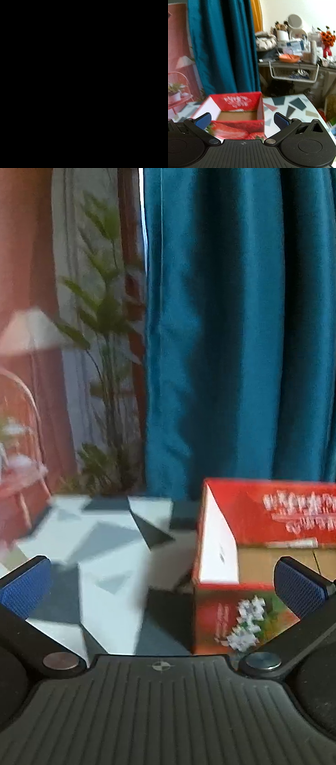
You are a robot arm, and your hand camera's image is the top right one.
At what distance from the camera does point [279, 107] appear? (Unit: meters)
0.574 meters
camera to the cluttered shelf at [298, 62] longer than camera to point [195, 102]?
no
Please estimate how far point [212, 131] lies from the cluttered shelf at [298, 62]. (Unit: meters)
0.643 meters
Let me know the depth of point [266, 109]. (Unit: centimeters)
57.2 centimeters
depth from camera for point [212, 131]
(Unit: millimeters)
336 millimeters
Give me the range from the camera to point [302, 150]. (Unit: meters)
0.042 meters
